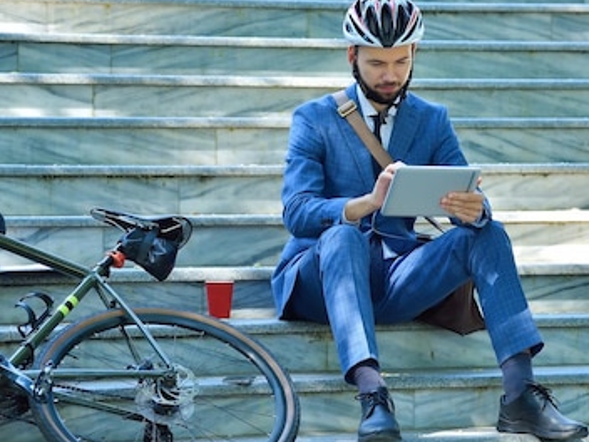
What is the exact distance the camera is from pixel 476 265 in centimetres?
885

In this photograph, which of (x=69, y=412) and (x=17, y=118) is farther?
(x=17, y=118)

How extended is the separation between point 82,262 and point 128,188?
66 centimetres

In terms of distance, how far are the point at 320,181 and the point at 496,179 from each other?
6.85ft

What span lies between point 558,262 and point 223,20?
118 inches

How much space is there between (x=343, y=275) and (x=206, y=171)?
234 cm

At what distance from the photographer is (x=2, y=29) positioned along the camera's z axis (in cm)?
1268

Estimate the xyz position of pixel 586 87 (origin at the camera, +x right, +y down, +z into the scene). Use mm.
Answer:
(1280, -583, 12784)

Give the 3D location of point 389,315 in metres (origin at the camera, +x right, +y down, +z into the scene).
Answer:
(0.30, 0.30, 9.35)

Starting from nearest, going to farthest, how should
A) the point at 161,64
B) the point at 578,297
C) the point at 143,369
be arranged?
the point at 143,369
the point at 578,297
the point at 161,64

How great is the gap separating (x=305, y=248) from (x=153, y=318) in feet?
2.68

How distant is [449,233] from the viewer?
29.6 ft

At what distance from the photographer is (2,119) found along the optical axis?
11.2 metres

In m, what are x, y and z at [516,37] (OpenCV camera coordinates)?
(1.05, -0.86, 13.76)

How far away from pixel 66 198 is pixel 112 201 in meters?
0.20

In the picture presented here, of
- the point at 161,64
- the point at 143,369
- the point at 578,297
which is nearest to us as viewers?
the point at 143,369

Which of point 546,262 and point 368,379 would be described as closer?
point 368,379

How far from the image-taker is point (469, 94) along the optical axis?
41.3 feet

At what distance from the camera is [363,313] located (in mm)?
8712

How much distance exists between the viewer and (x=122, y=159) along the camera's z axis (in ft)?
37.8

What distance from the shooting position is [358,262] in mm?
8802

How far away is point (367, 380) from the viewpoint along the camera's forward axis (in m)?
8.58
